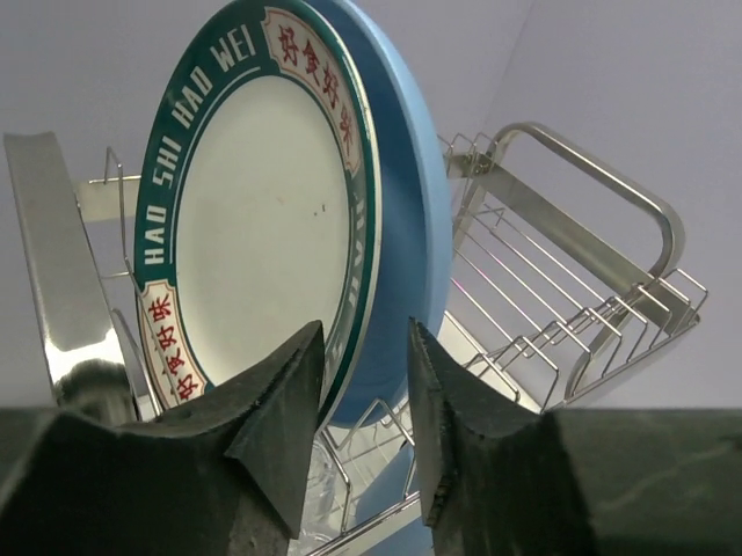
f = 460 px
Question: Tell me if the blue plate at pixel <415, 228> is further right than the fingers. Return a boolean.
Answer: True

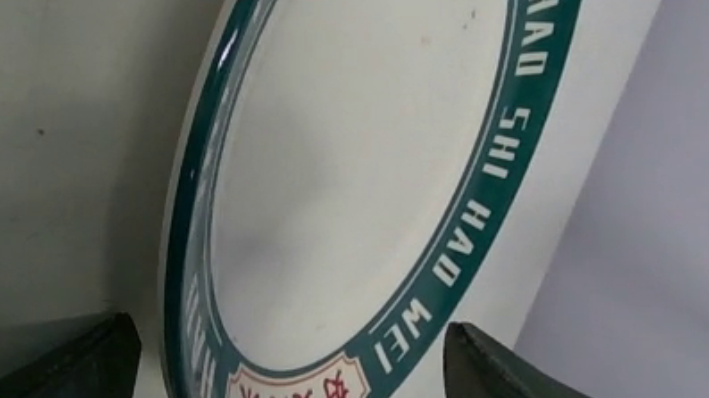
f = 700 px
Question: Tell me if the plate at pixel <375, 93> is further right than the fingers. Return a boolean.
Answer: True

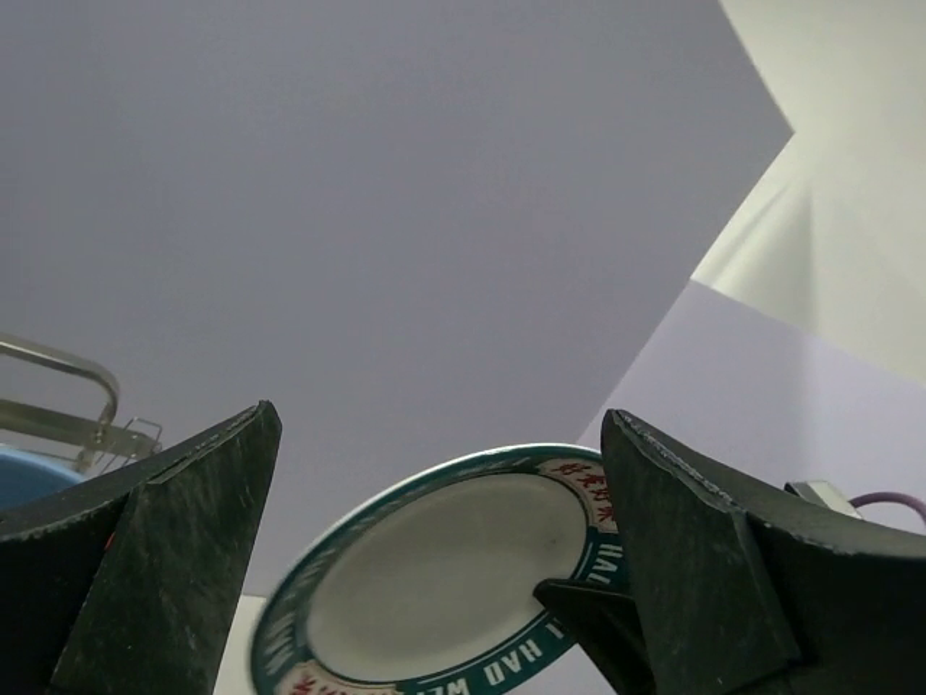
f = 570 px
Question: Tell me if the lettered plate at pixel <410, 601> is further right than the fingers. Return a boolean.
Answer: False

